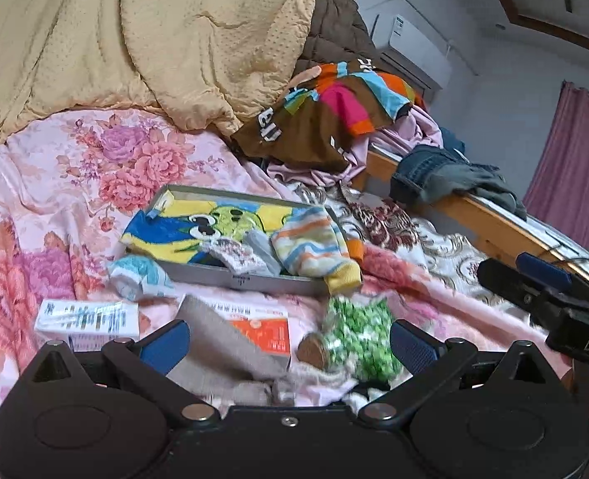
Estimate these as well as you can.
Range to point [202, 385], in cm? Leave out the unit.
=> 25.4
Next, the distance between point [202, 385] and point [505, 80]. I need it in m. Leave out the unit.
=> 3.391
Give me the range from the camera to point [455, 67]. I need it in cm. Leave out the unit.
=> 221.6
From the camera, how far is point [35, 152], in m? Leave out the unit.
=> 0.485
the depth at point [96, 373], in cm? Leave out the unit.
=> 7.7
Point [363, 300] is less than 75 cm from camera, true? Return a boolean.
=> True
